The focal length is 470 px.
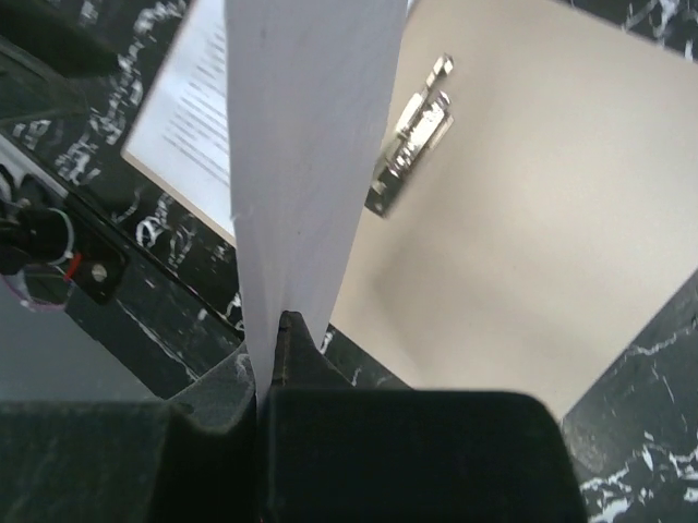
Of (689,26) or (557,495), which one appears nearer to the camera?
(557,495)

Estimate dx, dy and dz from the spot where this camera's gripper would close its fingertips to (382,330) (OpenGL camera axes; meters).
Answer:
(0.050, -0.041, -0.264)

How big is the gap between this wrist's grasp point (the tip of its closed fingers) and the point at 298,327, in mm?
26

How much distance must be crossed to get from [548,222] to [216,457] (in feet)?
1.191

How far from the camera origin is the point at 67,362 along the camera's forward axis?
542 mm

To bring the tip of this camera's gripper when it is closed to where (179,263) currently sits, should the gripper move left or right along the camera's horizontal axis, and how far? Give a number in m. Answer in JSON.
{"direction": "left", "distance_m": 0.156}

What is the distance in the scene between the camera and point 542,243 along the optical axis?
1.210ft

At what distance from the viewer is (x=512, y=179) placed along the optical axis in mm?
374

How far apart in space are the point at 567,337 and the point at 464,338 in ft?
0.243

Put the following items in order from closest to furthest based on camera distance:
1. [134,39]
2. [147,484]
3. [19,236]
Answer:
[147,484] → [19,236] → [134,39]

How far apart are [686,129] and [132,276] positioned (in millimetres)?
507

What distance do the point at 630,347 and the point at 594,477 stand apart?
102mm

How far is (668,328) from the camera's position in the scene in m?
0.347

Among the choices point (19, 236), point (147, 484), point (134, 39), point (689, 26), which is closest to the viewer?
point (147, 484)

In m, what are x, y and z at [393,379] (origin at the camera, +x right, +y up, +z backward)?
(0.037, -0.102, -0.410)

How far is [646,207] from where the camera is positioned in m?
0.347

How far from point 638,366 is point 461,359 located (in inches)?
4.74

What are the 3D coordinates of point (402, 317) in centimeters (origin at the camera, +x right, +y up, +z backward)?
(4.4, -4.7, -40.5)

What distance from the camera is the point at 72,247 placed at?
0.519 m

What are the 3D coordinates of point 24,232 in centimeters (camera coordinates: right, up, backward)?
(-32.5, 2.9, -44.2)

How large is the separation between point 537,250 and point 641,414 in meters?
0.136

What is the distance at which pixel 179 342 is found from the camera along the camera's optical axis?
1.595 feet

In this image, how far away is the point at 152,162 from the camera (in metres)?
0.488

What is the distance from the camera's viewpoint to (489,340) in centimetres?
38.3

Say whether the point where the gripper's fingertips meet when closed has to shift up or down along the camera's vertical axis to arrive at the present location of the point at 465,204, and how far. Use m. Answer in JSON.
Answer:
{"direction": "up", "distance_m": 0.064}

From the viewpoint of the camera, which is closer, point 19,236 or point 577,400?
point 577,400

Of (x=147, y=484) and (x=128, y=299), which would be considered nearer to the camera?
(x=147, y=484)
